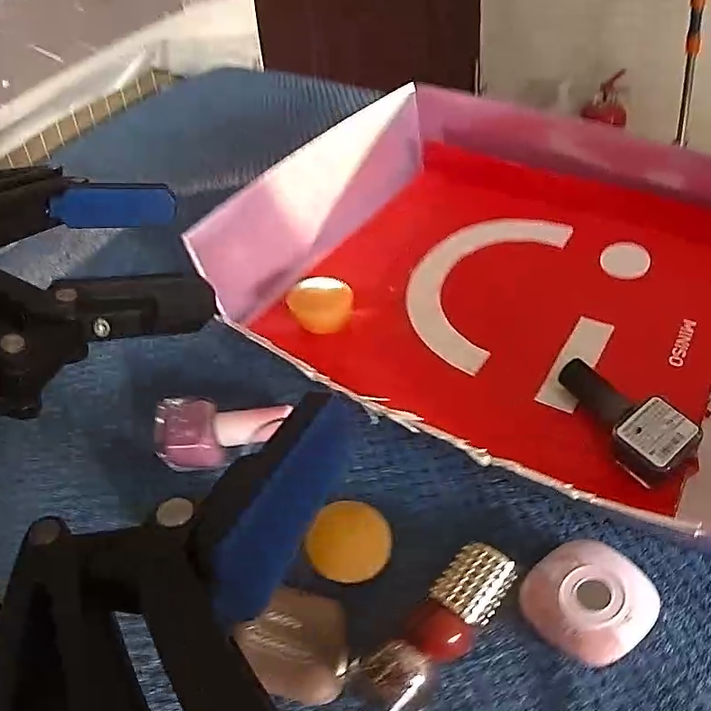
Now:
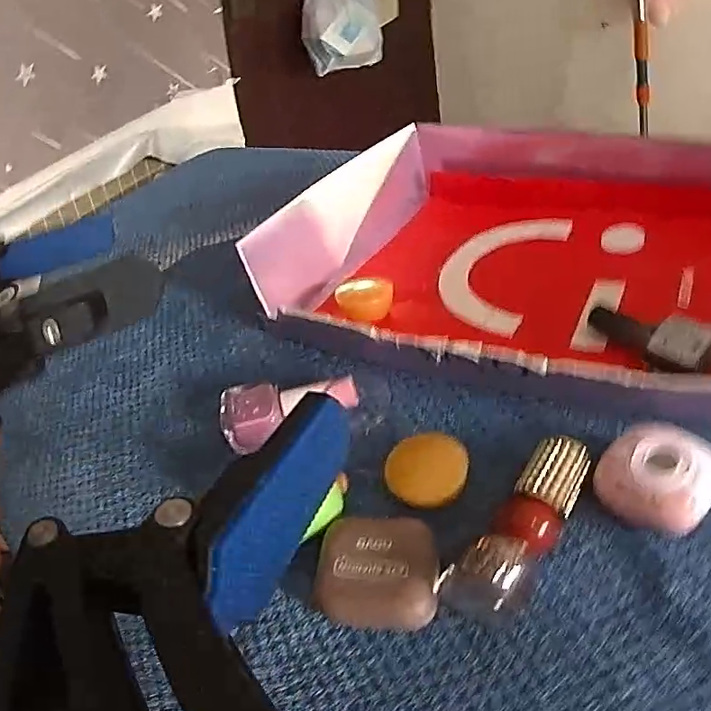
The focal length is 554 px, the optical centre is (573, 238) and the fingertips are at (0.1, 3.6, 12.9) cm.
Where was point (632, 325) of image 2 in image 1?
[607, 392]
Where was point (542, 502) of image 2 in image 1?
[455, 613]
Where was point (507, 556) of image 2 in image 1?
[411, 665]
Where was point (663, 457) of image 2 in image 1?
[594, 593]
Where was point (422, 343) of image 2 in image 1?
[359, 400]
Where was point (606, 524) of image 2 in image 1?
[525, 636]
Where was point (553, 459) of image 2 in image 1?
[474, 570]
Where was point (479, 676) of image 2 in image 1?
out of view
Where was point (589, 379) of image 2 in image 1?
[535, 481]
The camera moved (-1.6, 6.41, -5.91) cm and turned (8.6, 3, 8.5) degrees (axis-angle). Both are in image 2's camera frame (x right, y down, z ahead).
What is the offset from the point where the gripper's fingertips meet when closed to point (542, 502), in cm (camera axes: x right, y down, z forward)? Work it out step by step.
Match in image 1: (455, 613)
Lens distortion: too large to triangulate
Estimated depth ≈ 20.0 cm
Right of the camera ≈ -1.3 cm
Down from the camera ≈ 10.4 cm
From the fingertips = (right, down, depth) - fingertips = (-1.3, 10.4, 20.0) - (0.1, 3.6, 12.9) = (-1.4, 6.8, 7.1) cm
Would closing now pinch that exact spot? no
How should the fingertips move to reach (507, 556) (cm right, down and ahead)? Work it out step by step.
Match in image 1: (411, 665)
Lens distortion: too large to triangulate
Estimated depth ≈ 17.6 cm
Right of the camera ≈ -2.4 cm
Down from the camera ≈ 11.5 cm
From the fingertips = (right, down, depth) - fingertips = (-2.4, 11.5, 17.6) - (0.1, 3.6, 12.9) = (-2.5, 7.9, 4.7) cm
Would closing now pinch that exact spot? no
